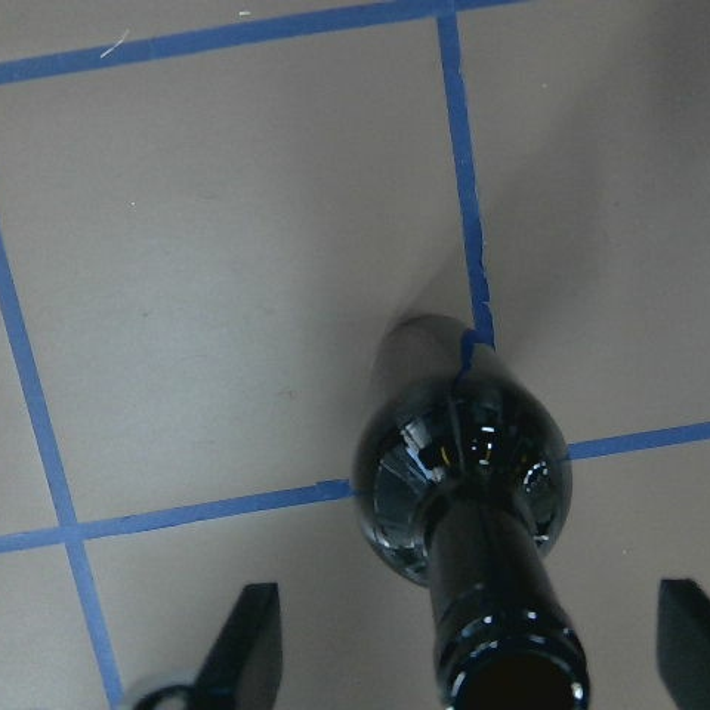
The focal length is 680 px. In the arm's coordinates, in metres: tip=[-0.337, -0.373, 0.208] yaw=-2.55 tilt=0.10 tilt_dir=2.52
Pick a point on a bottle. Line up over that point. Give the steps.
Bottle: at (462, 479)
Going straight down, the gripper lands at: (465, 603)
Offset right in the image ≈ 0.004 m
Offset up in the image ≈ 0.014 m
Image right, in the arm's axes = (cos(yaw), sin(yaw)) = (cos(-2.55), sin(-2.55)) = (-0.830, -0.558)
Image up, in the arm's axes = (-sin(yaw), cos(yaw)) = (0.558, -0.830)
Move = offset right × image right + offset up × image up = 0.004 × (-0.830, -0.558) + 0.014 × (0.558, -0.830) = (0.004, -0.014) m
Goal = tip + move = (-0.337, -0.373) + (0.004, -0.014) = (-0.333, -0.387) m
Distance to move = √(0.004² + (-0.014)²) = 0.015 m
Lined up before the move (within 0.02 m)? 0.015 < 0.02, so yes
